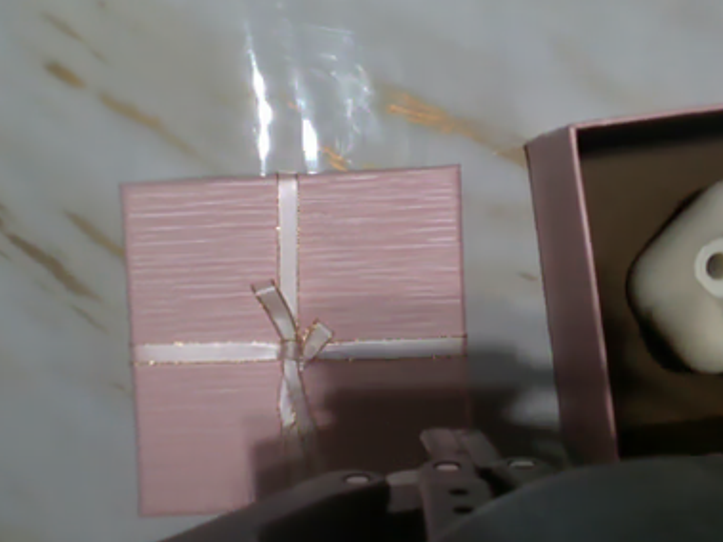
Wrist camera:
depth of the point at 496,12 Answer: 407 mm
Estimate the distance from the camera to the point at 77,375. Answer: 408 mm
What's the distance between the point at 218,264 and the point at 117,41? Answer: 116 mm
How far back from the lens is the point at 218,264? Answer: 408 mm
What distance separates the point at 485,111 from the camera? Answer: 410 mm
